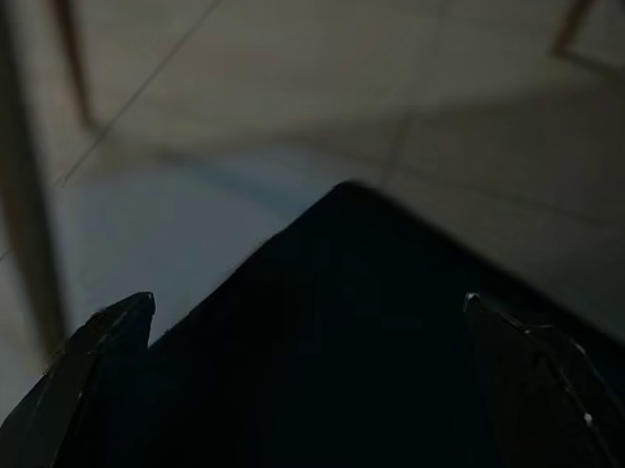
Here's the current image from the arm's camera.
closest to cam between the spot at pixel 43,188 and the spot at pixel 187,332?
spot at pixel 43,188
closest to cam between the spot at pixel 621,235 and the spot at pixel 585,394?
spot at pixel 585,394
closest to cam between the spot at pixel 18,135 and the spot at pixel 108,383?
spot at pixel 108,383
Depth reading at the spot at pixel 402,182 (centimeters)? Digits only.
106.5
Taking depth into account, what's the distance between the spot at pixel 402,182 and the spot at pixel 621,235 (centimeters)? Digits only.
41.5
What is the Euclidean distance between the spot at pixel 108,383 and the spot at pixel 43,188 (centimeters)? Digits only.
46.2
